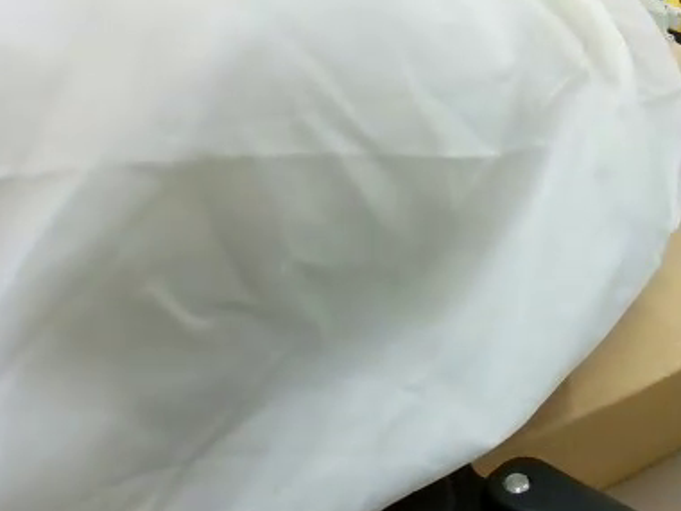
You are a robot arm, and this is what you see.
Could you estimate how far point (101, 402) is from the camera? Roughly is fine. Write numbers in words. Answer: seven centimetres
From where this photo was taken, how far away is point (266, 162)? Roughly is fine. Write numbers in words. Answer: eight centimetres
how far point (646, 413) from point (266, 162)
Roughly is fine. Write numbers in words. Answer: seventeen centimetres
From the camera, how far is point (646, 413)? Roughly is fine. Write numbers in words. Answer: nineteen centimetres
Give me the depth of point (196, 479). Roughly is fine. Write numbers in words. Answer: eight centimetres
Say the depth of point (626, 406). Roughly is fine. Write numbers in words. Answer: eighteen centimetres
